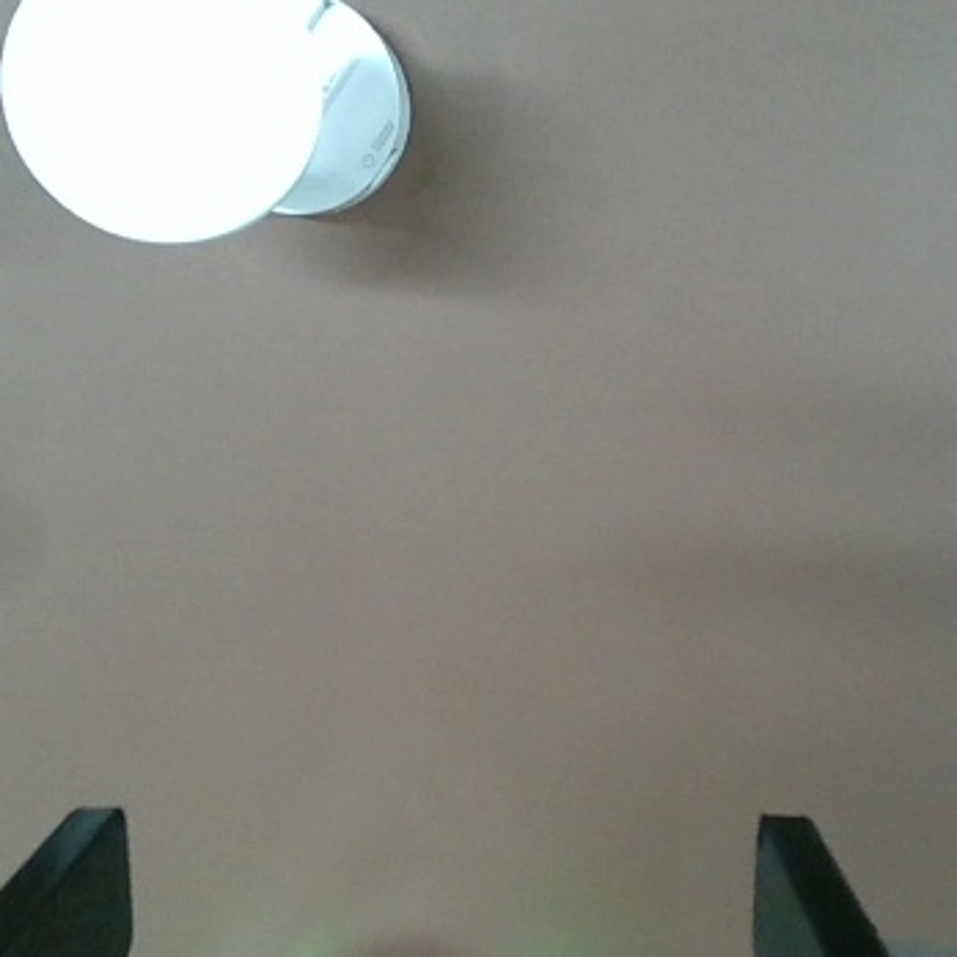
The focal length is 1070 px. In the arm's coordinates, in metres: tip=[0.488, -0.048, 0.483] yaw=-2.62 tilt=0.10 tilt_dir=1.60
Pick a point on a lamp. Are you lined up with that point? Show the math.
Lamp: pixel (188, 97)
Going straight down, the gripper lands at: (532, 434)
Offset right in the picture ≈ -0.118 m
Offset up in the picture ≈ 0.161 m
Picture right, in the arm's axes = (cos(yaw), sin(yaw)) = (cos(-2.62), sin(-2.62)) = (-0.867, -0.498)
Picture up, in the arm's axes = (-sin(yaw), cos(yaw)) = (0.498, -0.867)
Move = offset right × picture right + offset up × picture up = -0.118 × (-0.867, -0.498) + 0.161 × (0.498, -0.867) = (0.182, -0.081) m
New position = tip + move = (0.488, -0.048) + (0.182, -0.081) = (0.670, -0.129) m
Distance to move = √(0.182² + (-0.081)²) = 0.199 m
Lined up (within 0.02 m)? 0.199 ≥ 0.02, so no
